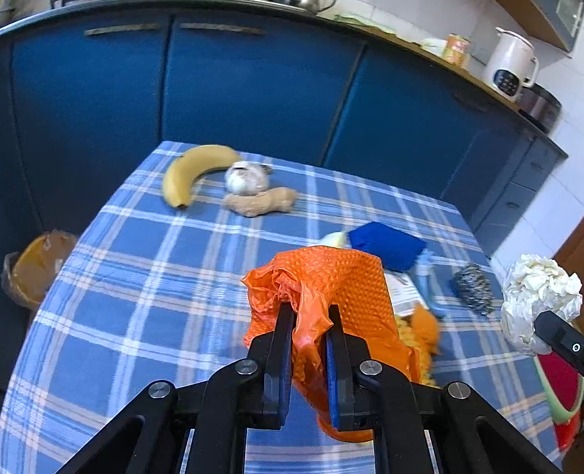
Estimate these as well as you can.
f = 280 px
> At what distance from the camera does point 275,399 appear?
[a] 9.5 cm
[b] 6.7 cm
b
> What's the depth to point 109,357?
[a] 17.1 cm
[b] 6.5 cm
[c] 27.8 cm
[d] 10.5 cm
a
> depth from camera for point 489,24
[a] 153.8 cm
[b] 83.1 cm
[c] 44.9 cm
b
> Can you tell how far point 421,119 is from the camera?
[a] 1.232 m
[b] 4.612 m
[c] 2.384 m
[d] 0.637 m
d
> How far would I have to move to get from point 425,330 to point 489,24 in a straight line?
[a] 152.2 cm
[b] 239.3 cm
a
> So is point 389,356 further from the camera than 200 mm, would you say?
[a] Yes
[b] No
b
